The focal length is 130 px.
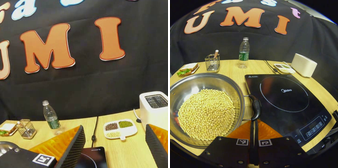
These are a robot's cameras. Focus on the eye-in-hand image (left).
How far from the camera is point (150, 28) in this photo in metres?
0.686

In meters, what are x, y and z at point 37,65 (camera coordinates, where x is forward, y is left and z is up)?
(0.797, 0.312, 0.128)

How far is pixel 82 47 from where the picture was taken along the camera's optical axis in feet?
2.472

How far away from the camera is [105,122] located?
2.232 feet

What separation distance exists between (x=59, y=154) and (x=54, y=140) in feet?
0.084

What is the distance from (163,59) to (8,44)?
112.1 cm

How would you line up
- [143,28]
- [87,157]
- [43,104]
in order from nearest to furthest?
[87,157]
[43,104]
[143,28]

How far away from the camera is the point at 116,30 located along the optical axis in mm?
713

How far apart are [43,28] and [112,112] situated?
2.598 ft

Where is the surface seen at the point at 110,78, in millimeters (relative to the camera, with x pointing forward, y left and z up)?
(781, -162, 34)

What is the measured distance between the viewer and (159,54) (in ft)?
2.343

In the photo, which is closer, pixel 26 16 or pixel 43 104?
pixel 43 104

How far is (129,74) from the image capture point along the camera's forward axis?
76.4 cm

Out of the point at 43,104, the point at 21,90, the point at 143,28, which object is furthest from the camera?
the point at 21,90

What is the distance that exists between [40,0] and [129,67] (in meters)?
0.865

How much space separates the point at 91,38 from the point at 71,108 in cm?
53.0

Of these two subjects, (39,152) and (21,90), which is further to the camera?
(21,90)

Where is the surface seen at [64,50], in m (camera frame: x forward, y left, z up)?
(0.763, 0.127, 0.231)

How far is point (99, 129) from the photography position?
62.1 cm

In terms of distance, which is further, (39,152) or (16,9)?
(16,9)

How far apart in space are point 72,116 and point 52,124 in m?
0.257

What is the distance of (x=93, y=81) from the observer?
79.3cm

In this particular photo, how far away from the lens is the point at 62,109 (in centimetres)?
85.1
